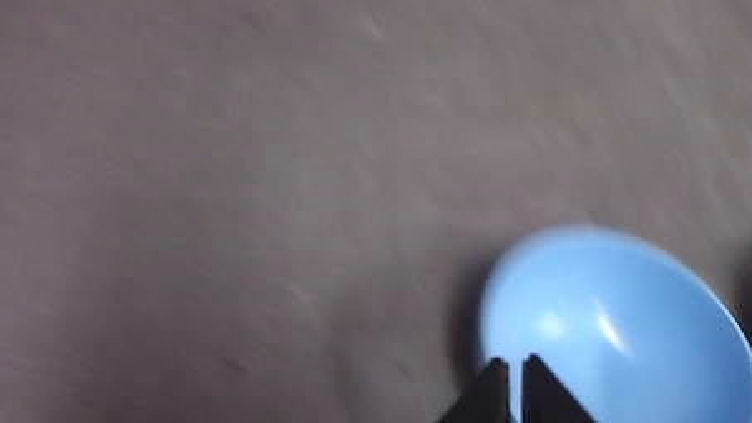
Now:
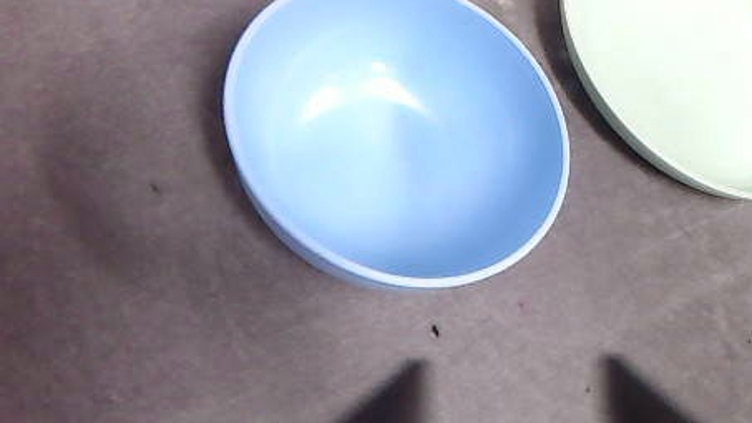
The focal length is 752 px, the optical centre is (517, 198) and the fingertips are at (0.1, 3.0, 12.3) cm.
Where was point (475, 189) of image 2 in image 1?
out of view
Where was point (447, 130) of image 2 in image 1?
[647, 374]
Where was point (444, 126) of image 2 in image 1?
[644, 371]
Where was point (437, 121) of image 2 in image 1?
[639, 366]
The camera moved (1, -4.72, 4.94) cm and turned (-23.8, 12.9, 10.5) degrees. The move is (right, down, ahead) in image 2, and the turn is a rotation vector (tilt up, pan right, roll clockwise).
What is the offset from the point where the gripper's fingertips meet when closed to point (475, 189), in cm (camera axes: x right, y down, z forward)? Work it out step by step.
In image 1: out of view, so can't triangulate
Depth by eye: about 33.5 cm
Right of the camera = (x - centre x) * depth / focal length = (475 - 517) * 33.5 / 752 = -1.9 cm
Down from the camera = (y - centre y) * depth / focal length = (189 - 198) * 33.5 / 752 = -0.4 cm
From the fingertips = (right, down, depth) - fingertips = (-1.9, -0.4, 33.5) - (0.1, 3.0, 12.3) = (-2.0, -3.4, 21.2) cm
Is that point where the fingertips would close? no
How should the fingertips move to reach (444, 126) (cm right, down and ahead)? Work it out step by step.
In image 1: (644, 371)
Lens distortion: small
Corrected for the turn = (644, 371) rotated by (23.8, -12.9, -10.5) degrees = (472, 44)
Disparity in y = 44 - 126 = -82 px
Pixels from centre = 44 - 198 = -154 px
Depth = (focal length * move down - pixels from centre * move ahead) / disparity = (752 * (-4.72) - (-154) * 4.94) / (-82) = (-3549.44 - (-760.76)) / (-82) = -2788.68 / (-82) = 34.0 cm
Right of the camera = (x - centre x) * depth / focal length = (444 - 517) * 34.0 / 752 = -3.3 cm
Down from the camera = (y - centre y) * depth / focal length = (126 - 198) * 34.0 / 752 = -3.3 cm
From the fingertips = (right, down, depth) - fingertips = (-3.3, -3.3, 34.0) - (0.1, 3.0, 12.3) = (-3.4, -6.3, 21.7) cm
Is that point where the fingertips would close? no
